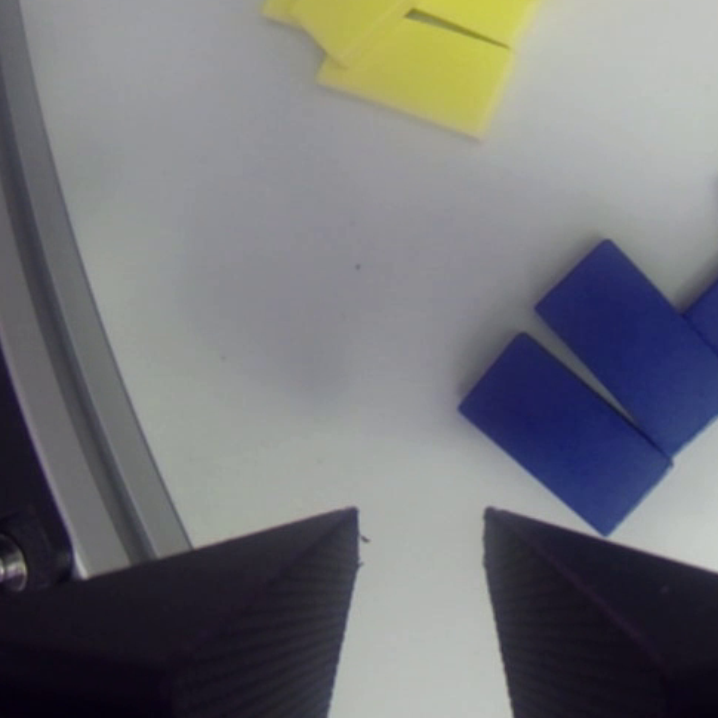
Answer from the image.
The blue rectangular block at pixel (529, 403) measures 2.1 cm across.
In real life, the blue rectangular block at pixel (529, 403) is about 4.2 cm long.
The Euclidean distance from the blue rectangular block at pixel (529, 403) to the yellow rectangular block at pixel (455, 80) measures 7.0 cm.
